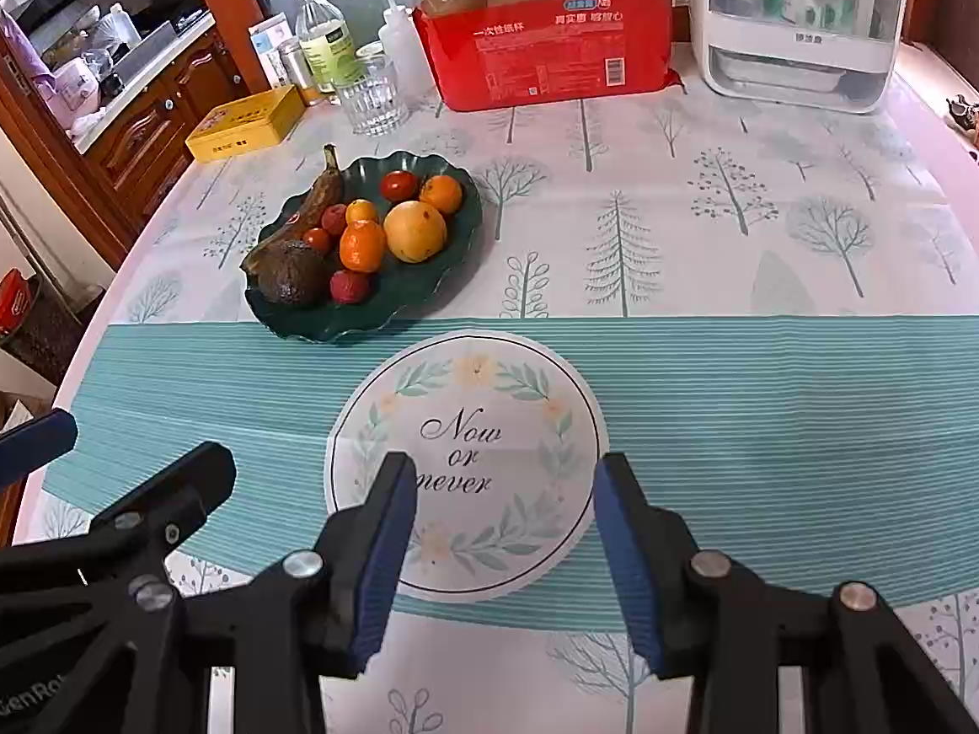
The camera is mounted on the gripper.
The small orange fruit at (364, 240) reaches the yellow fruit at (415, 228) after moving, by the camera's directions, 4cm to the right, 1cm up and 1cm forward.
In camera directions, the yellow fruit at (415, 228) must be moved to the dark green scalloped plate at (401, 286) by 2cm to the left, 5cm down and 2cm forward.
